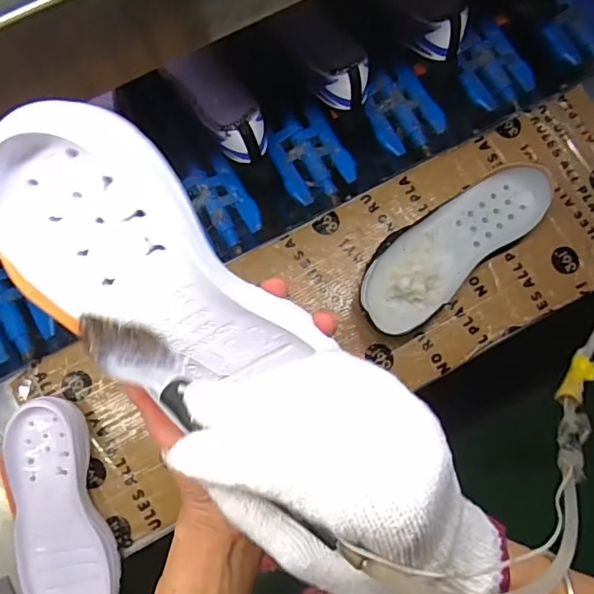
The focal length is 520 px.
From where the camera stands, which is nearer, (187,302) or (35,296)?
(35,296)

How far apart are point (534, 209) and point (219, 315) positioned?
45.5 centimetres

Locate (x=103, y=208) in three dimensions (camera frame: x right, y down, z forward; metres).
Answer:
(-0.089, -0.041, 0.240)

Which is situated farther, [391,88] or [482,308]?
[391,88]

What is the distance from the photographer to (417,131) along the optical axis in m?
0.658

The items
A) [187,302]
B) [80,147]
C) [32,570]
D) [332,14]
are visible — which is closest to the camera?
[80,147]

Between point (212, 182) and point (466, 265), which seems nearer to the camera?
point (466, 265)

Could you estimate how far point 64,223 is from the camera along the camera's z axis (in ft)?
0.799

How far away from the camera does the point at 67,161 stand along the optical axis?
230 mm

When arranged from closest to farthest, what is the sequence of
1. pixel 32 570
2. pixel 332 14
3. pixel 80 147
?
pixel 80 147, pixel 32 570, pixel 332 14

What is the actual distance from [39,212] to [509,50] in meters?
0.650

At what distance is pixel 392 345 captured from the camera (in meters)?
0.603

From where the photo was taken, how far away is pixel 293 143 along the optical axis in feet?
2.181

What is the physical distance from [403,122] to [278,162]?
168mm

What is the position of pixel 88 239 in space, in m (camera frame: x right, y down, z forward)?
(-0.099, -0.027, 0.248)

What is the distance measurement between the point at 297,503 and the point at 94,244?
15.3 cm

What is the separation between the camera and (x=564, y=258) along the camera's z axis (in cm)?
61.4

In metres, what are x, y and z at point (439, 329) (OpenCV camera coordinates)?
(0.165, 0.037, 0.604)

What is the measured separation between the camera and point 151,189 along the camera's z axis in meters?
0.236

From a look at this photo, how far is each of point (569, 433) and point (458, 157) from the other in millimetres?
375

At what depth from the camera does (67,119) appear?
222 millimetres

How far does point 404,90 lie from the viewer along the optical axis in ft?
2.209

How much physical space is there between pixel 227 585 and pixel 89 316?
176mm
